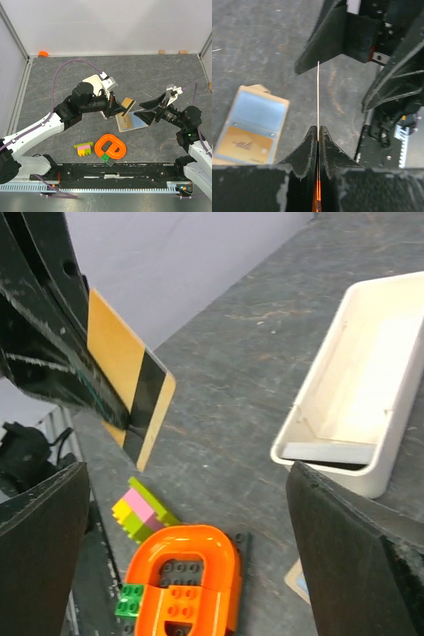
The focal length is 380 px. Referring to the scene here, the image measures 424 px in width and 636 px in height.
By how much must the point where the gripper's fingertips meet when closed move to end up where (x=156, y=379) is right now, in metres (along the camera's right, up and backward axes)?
(-0.013, 0.035, -0.003)

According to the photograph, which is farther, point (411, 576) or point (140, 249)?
point (140, 249)

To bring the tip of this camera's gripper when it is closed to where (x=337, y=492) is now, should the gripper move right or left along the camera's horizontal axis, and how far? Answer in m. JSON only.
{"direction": "right", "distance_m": 0.045}

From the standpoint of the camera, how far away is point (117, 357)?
16.3 cm

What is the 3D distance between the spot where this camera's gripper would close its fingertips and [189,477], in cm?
35.3

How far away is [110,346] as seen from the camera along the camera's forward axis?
0.530 feet

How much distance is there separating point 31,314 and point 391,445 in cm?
31.4

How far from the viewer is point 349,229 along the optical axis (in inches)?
28.02

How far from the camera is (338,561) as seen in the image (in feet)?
0.320

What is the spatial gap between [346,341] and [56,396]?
366 millimetres

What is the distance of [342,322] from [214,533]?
0.931 feet

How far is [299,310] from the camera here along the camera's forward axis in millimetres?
622

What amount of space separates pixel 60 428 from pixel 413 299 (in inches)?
25.51

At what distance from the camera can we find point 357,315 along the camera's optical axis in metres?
0.481

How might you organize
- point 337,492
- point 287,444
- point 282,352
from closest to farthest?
point 337,492 < point 287,444 < point 282,352

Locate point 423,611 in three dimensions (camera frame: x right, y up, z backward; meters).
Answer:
(0.034, -0.031, -0.063)

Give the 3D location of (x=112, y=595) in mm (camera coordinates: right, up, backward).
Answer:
(-114, -197, -431)

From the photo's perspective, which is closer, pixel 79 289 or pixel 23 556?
pixel 23 556

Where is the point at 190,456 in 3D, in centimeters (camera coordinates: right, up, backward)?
(-3.0, -4.4, -52.3)

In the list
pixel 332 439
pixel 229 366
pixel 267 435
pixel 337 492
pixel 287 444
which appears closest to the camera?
pixel 337 492

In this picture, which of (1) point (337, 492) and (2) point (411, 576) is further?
(1) point (337, 492)

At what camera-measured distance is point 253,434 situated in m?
0.492

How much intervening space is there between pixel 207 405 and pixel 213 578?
10.95 inches

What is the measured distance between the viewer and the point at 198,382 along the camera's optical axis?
0.629m

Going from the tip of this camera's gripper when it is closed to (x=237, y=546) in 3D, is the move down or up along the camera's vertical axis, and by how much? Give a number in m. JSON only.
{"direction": "down", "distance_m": 0.106}

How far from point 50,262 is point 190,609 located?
300 mm

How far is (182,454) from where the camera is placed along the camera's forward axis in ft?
1.751
